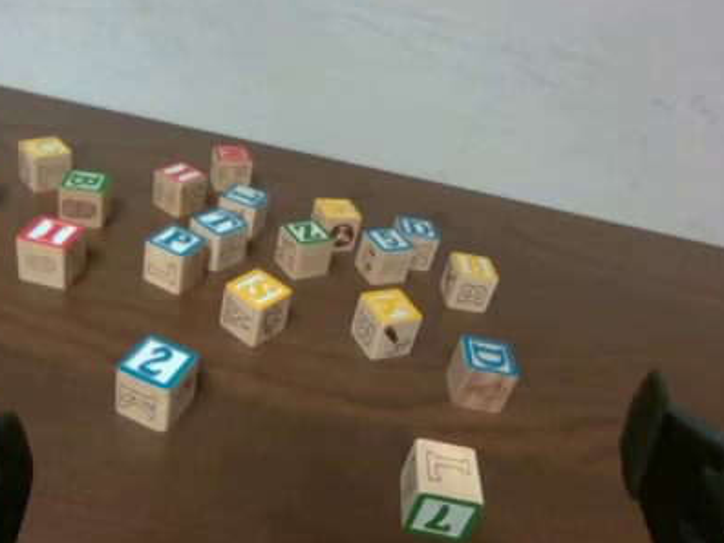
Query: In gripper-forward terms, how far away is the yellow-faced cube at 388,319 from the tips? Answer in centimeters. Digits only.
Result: 23.6
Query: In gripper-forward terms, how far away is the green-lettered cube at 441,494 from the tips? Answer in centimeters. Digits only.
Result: 12.0
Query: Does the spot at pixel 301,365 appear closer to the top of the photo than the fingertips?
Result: yes
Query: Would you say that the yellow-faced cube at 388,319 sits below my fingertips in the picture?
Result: no
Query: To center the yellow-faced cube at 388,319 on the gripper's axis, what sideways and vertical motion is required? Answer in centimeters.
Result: 4.0 to the right and 11.8 down
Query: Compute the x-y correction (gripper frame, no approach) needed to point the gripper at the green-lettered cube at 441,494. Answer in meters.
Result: 0.053 to the right and 0.137 down
